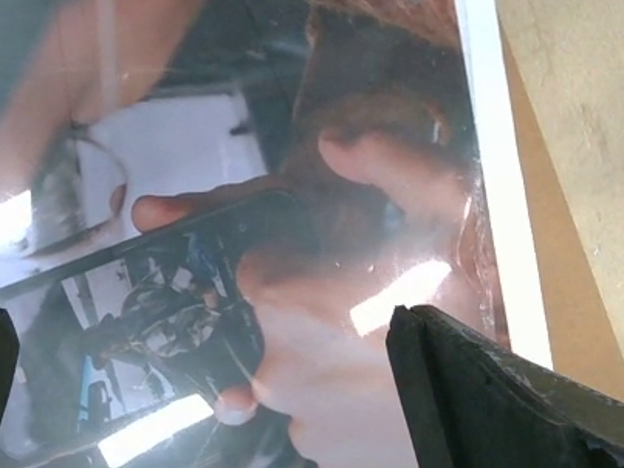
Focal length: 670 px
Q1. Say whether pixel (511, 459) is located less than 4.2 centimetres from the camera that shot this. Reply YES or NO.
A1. NO

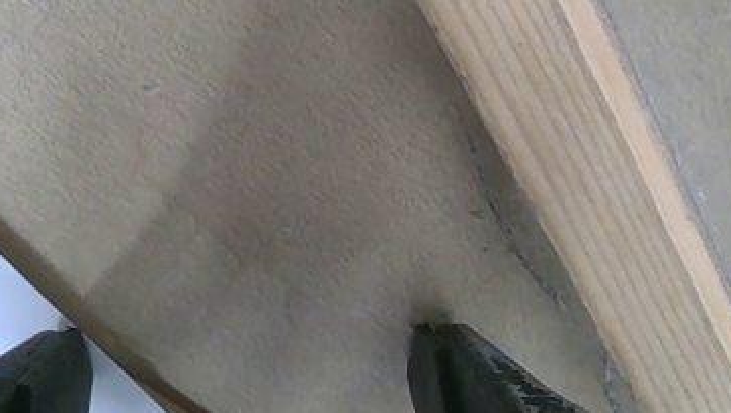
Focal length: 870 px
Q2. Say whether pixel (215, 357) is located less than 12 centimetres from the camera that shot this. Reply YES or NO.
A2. NO

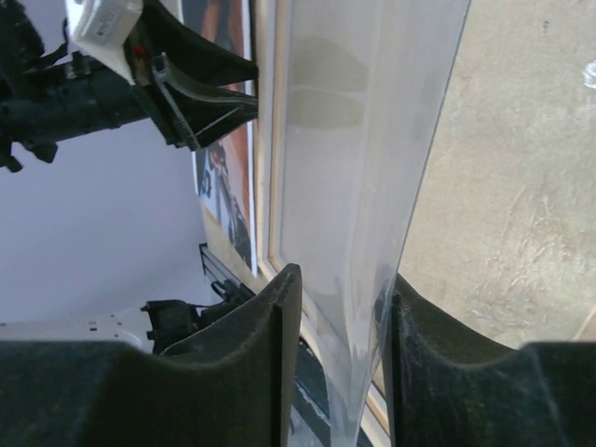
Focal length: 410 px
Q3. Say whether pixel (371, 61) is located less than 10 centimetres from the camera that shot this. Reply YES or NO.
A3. NO

